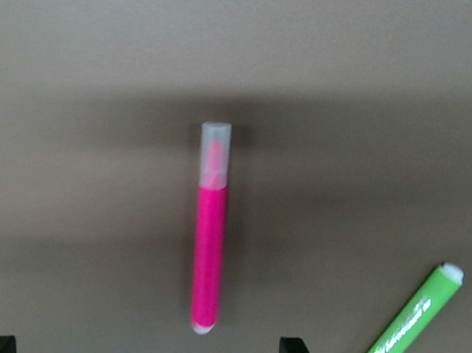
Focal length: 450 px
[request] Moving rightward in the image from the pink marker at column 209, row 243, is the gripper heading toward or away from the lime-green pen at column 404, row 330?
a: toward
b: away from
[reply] a
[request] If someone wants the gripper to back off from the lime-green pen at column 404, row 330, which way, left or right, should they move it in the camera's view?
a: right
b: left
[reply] b
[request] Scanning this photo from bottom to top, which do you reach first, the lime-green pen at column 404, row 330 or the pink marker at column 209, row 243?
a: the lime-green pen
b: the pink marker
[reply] a
